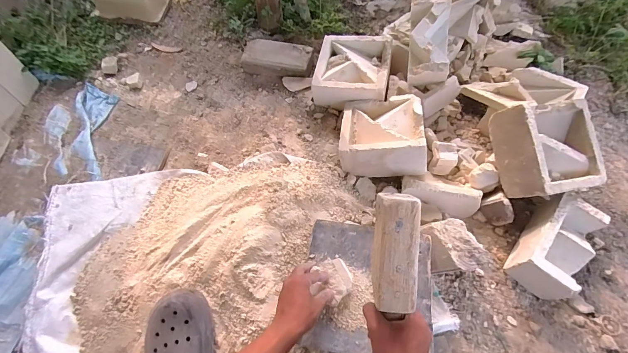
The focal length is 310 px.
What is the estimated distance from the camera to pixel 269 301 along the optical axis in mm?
598

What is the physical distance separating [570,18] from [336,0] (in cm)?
76.1

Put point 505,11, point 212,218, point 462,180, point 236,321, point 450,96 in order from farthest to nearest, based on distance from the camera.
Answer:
point 505,11 → point 450,96 → point 462,180 → point 212,218 → point 236,321

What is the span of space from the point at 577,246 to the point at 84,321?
99.3 centimetres

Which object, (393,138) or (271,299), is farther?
(393,138)

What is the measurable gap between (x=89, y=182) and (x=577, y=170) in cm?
113.1

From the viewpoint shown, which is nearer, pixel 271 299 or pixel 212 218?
pixel 271 299

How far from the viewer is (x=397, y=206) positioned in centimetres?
37.3

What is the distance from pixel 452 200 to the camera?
698 millimetres

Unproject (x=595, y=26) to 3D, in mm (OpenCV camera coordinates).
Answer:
(907, -483, 995)

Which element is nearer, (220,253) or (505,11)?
(220,253)

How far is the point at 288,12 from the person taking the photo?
40.68 inches

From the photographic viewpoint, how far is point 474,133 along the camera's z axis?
0.868 metres

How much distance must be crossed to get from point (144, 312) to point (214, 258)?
163 millimetres

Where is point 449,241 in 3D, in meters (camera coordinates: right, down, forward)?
(0.274, 0.132, 0.627)

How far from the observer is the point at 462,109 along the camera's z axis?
908 millimetres

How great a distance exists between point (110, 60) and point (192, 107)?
0.332 meters

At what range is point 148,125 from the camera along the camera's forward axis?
2.903ft

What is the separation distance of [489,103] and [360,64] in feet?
1.203

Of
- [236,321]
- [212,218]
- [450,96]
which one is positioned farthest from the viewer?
[450,96]

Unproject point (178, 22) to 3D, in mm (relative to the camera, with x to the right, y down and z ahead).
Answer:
(-504, -572, 1147)

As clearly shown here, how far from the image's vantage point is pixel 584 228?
66.6cm

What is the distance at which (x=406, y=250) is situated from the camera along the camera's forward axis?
14.70 inches
